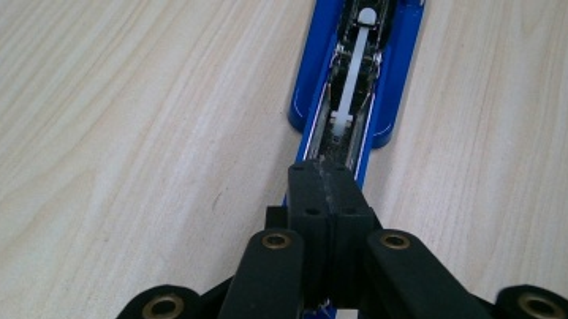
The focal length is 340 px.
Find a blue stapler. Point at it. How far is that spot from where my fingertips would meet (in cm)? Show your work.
Where the fingertips would meet: at (323, 195), depth ≈ 11.2 cm
Blue stapler: at (363, 30), depth ≈ 14.5 cm
Forward = object depth - fingertip depth = 14.5 - 11.2 = 3.3 cm
Right of the fingertips ≈ 2.0 cm
Down from the fingertips ≈ -6.9 cm
Distance = sqrt(forward^2 + right^2 + down^2) = sqrt(3.3^2 + 2.0^2 + (-6.9)^2) = 7.9 cm
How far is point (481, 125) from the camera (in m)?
0.167
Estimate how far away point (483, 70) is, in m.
0.180
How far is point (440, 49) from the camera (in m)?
0.184
